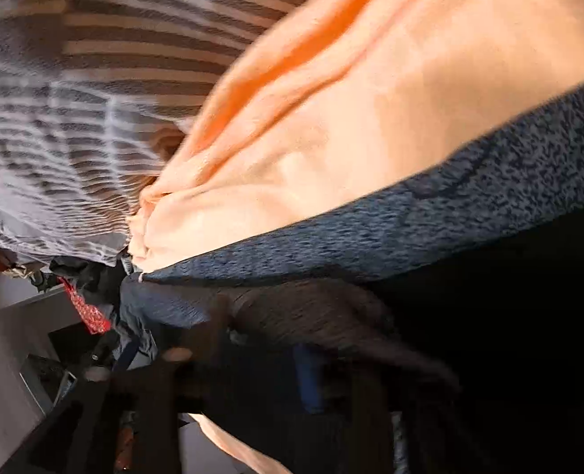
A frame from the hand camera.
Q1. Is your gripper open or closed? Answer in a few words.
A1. Hard to tell; it's dark and blurry.

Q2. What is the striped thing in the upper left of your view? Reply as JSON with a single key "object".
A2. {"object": "striped cloth"}

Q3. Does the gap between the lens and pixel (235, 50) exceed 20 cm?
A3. No

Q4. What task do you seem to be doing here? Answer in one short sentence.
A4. I seem to be handling or sorting clothes or other fabric items.

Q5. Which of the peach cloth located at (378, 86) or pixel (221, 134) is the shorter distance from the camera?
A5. The nearer one is the peach cloth located at (378, 86).

